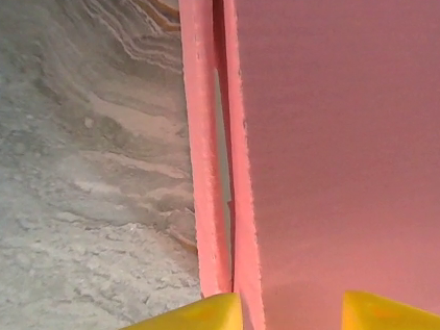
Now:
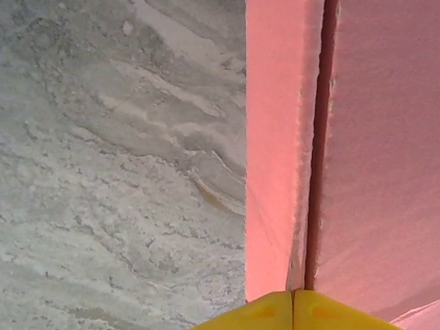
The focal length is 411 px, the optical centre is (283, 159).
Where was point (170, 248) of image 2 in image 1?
[166, 300]
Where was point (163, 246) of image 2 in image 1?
[158, 299]
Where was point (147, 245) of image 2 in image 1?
[144, 301]
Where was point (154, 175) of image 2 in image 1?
[138, 239]
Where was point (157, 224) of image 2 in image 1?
[150, 281]
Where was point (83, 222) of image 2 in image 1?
[83, 292]
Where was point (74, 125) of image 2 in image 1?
[59, 211]
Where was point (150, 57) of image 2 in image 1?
[113, 141]
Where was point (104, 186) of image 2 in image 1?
[95, 258]
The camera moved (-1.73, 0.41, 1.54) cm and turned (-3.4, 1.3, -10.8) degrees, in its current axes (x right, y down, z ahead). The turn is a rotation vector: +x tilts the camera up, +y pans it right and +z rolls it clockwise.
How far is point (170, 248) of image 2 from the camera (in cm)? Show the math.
Same point in image 1: (166, 300)
Lens distortion: small
Corrected for the turn = (166, 300) rotated by (3.4, -1.3, 10.8) degrees = (136, 249)
Shift in x = 136 − 170 = -34 px
Pixels from centre = 136 − 283 = -147 px
Depth = (focal length × move right − pixels from centre × move ahead) / shift = (411 × (-1.73) − (-147) × 1.54) / (-34) = (-711.03 − (-226.38)) / (-34) = -484.65 / (-34) = 14.3 cm
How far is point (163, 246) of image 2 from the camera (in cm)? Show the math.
Same point in image 1: (158, 299)
Lens distortion: small
Corrected for the turn = (158, 299) rotated by (3.4, -1.3, 10.8) degrees = (128, 247)
Shift in x = 128 − 163 = -35 px
Pixels from centre = 128 − 283 = -155 px
Depth = (focal length × move right − pixels from centre × move ahead) / shift = (411 × (-1.73) − (-155) × 1.54) / (-35) = (-711.03 − (-238.7)) / (-35) = -472.33 / (-35) = 13.5 cm
